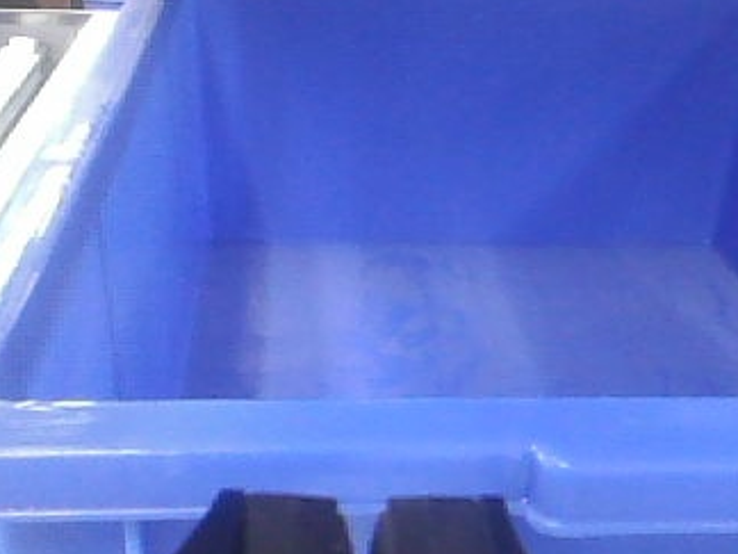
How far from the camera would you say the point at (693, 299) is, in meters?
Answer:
Depth: 0.619 meters.
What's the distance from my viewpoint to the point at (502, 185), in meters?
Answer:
The point at (502, 185) sits about 0.657 meters away.
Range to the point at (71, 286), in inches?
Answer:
11.1 inches.
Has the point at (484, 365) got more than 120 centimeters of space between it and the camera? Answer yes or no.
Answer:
No
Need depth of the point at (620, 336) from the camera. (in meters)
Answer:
Approximately 0.584 meters.
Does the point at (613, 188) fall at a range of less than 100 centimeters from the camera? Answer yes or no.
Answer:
Yes
